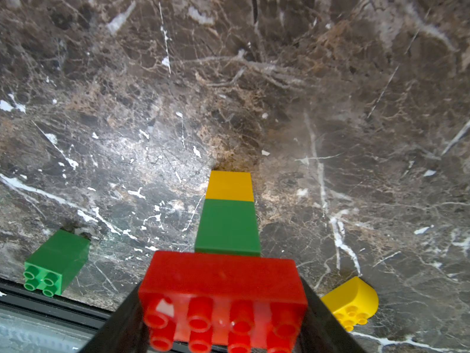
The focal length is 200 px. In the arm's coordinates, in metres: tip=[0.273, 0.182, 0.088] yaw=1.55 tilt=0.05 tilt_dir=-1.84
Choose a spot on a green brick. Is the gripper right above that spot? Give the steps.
Green brick: pixel (54, 264)
Where the gripper would land: (222, 289)
Gap right in the picture ≈ -0.152 m
Gap up in the picture ≈ -0.054 m (measured in the arm's xy plane; from this camera angle, the point appears above the landing spot)
Picture right, in the arm's axes = (cos(yaw), sin(yaw)) = (cos(1.55), sin(1.55)) = (0.021, 1.000)
Picture up, in the arm's axes = (-sin(yaw), cos(yaw)) = (-1.000, 0.021)
Move = gap right * picture right + gap up * picture up = -0.152 * (0.021, 1.000) + (-0.054) * (-1.000, 0.021) = (0.051, -0.153) m
New position = tip + move = (0.273, 0.182) + (0.051, -0.153) = (0.324, 0.029) m
Length of the move = sqrt(0.051^2 + (-0.153)^2) = 0.161 m
Lined up (within 0.02 m)? 0.161 >= 0.02, so no
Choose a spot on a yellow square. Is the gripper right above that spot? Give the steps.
Yellow square: pixel (229, 185)
Where the gripper would land: (222, 289)
Gap right in the picture ≈ 0.001 m
Gap up in the picture ≈ 0.020 m
Picture right, in the arm's axes = (cos(yaw), sin(yaw)) = (cos(1.55), sin(1.55)) = (0.021, 1.000)
Picture up, in the arm's axes = (-sin(yaw), cos(yaw)) = (-1.000, 0.021)
Move = gap right * picture right + gap up * picture up = 0.001 * (0.021, 1.000) + 0.020 * (-1.000, 0.021) = (-0.020, 0.001) m
New position = tip + move = (0.273, 0.182) + (-0.020, 0.001) = (0.253, 0.183) m
Length of the move = sqrt((-0.020)^2 + 0.001^2) = 0.02002 m
Lined up (within 0.02 m)? 0.02002 >= 0.02, so no
